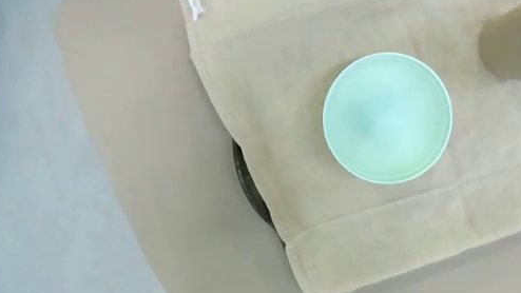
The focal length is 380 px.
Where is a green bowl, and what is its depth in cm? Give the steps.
Location: (388, 117)
Opposite edges: (387, 52), (387, 183)
Apparent span = 183 - 52 = 131 px
Real span ≈ 12.8 cm
Depth = focal length · real span / apparent span = 380 · 12.8 / 131 = 37.1 cm
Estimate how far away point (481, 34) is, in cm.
36.2
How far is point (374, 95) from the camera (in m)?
0.353
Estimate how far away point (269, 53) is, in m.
0.361
